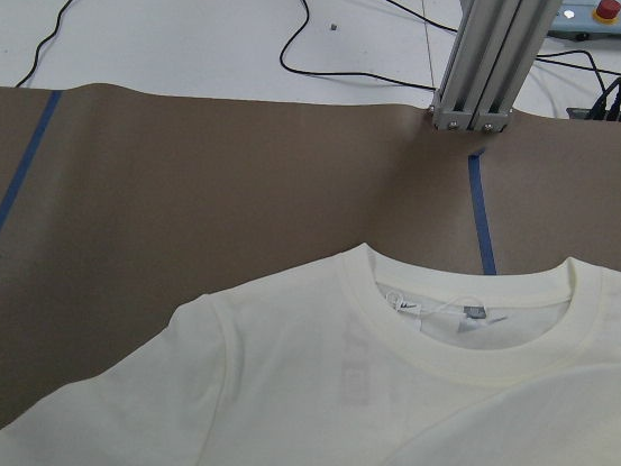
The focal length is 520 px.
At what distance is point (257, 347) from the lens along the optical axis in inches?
14.46

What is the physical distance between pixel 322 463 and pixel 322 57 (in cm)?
54.6

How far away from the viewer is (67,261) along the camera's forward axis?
40.1 cm

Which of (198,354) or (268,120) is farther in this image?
(268,120)

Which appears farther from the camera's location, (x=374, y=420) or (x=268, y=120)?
(x=268, y=120)

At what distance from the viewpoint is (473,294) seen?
0.40 m

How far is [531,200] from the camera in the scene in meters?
0.45

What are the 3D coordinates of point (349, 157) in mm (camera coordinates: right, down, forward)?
(36, -68, 471)

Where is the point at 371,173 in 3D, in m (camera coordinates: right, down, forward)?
(0.054, -0.053, 0.462)

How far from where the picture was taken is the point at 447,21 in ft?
2.52

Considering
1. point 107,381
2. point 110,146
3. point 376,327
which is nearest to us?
point 107,381

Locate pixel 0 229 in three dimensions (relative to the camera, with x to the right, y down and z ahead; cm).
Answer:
(-24.9, -0.3, 41.4)

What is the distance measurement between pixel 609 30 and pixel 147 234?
27.46 inches

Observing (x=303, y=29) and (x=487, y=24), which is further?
(x=303, y=29)

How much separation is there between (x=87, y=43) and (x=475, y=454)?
69.6 centimetres

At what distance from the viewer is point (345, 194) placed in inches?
17.62

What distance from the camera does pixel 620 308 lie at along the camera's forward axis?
395 millimetres

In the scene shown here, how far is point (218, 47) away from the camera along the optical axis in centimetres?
71.3

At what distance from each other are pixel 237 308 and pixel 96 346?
0.10 meters

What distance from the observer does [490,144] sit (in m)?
0.49

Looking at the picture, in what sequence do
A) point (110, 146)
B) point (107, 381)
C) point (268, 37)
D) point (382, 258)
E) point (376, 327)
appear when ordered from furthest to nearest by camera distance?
point (268, 37) → point (110, 146) → point (382, 258) → point (376, 327) → point (107, 381)

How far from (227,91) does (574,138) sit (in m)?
0.41

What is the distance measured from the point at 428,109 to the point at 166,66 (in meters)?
0.37
